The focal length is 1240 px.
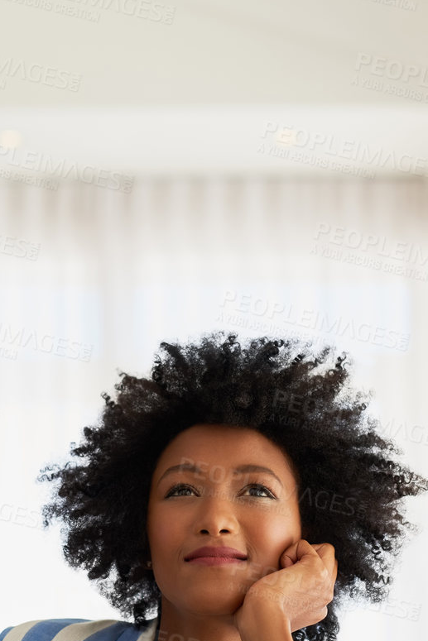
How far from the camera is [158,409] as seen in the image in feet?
6.06

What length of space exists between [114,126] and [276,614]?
94.7 inches

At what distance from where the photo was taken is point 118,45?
141 inches

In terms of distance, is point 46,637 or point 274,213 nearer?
point 46,637

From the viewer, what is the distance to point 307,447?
1833 millimetres

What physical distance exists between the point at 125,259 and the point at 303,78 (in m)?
0.88

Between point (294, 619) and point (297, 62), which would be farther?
point (297, 62)

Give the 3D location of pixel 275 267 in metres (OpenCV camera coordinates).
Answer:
(0.20, -0.17, 4.15)

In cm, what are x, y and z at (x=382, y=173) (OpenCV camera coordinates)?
(55, -48, 419)

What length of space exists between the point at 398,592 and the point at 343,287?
101 cm

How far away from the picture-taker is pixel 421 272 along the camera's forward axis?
4.21 m

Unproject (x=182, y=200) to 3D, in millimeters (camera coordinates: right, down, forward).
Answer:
(-107, -398, 4169)

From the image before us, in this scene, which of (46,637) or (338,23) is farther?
(338,23)

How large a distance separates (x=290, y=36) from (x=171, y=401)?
2037mm

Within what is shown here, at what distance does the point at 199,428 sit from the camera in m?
1.77

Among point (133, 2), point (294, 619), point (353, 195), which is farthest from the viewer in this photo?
point (353, 195)

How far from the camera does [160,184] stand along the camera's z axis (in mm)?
4183

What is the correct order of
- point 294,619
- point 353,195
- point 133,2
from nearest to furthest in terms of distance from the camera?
point 294,619 → point 133,2 → point 353,195

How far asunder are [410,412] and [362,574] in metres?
2.23

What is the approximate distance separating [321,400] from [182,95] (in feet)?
6.21

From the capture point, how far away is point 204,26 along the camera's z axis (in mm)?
3625

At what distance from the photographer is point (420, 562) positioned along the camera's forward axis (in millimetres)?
3955

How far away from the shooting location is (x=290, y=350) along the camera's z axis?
6.39 feet
